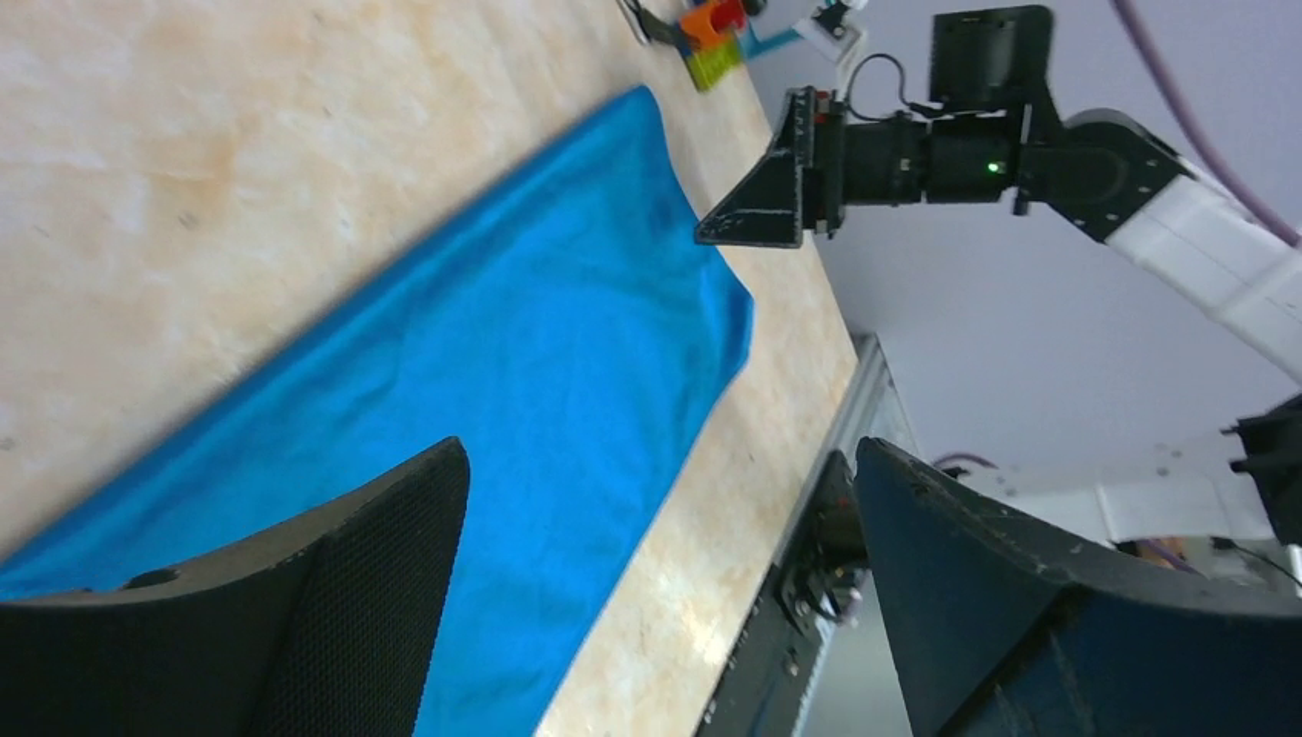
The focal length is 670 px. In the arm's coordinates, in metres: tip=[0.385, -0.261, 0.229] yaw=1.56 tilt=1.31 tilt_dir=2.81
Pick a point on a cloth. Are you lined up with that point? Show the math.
Cloth: pixel (544, 338)
Going straight down, the gripper lands at: (281, 504)
Error right in the picture: about 0.136 m
Error up in the picture: about 0.110 m
Picture right, in the arm's axes = (cos(yaw), sin(yaw)) = (cos(1.56), sin(1.56)) = (0.011, 1.000)
Picture up, in the arm's axes = (-sin(yaw), cos(yaw)) = (-1.000, 0.011)
Move = error right * picture right + error up * picture up = 0.136 * (0.011, 1.000) + 0.110 * (-1.000, 0.011) = (-0.109, 0.137) m
New position = tip + move = (0.385, -0.261) + (-0.109, 0.137) = (0.276, -0.124) m
Length of the move = sqrt((-0.109)^2 + 0.137^2) = 0.175 m
Lined up (within 0.02 m)? 0.175 >= 0.02, so no
